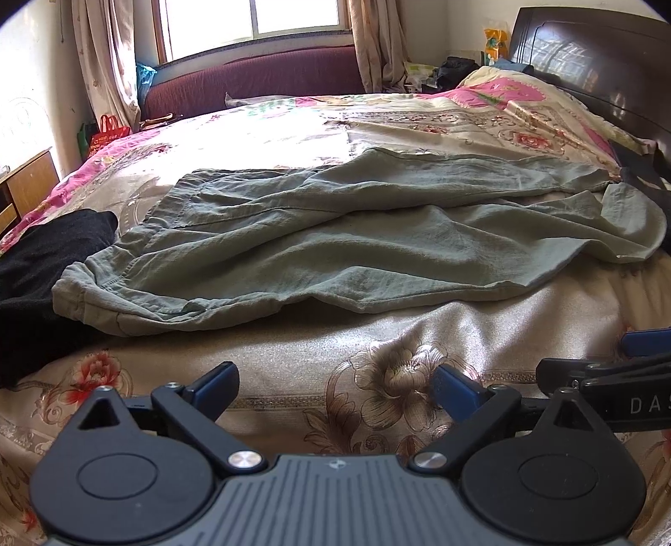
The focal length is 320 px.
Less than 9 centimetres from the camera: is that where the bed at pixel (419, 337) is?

no

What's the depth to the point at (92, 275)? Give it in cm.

21.4 centimetres or so.

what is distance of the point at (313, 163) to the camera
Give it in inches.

Looks like 19.2 inches.

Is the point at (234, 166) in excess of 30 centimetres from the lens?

yes

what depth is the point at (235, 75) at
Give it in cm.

About 180.3 centimetres.

